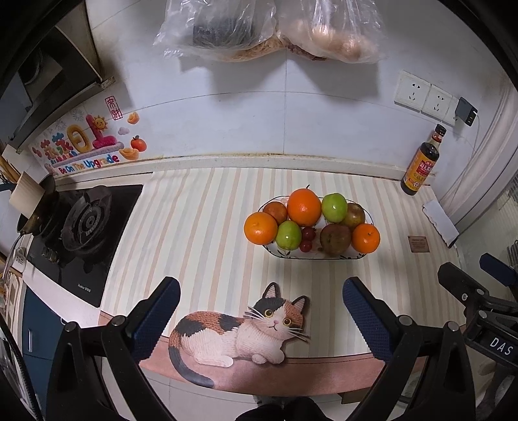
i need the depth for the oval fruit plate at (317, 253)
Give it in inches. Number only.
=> 15.7
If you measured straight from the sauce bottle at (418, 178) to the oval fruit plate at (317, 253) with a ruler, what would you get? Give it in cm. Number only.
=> 39.0
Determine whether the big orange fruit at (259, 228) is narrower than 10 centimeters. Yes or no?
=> yes
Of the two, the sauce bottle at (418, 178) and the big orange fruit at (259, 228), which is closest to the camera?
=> big orange fruit
